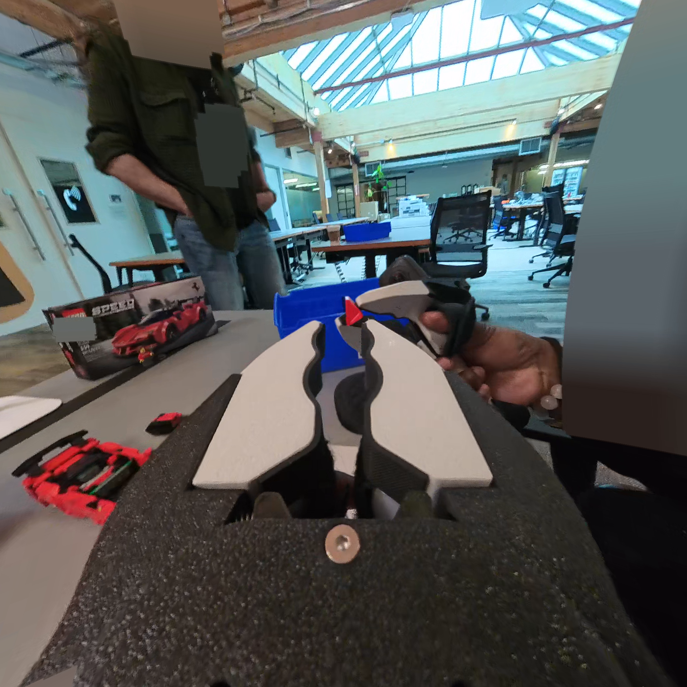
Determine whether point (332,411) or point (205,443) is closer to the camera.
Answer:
Point (205,443).
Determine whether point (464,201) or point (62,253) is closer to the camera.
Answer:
Point (464,201).
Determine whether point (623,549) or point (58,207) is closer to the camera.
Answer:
Point (623,549).
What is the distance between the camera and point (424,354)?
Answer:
About 10.3cm.
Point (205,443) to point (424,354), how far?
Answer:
About 7.4cm.
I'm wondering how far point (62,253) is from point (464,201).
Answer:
About 506.9cm.
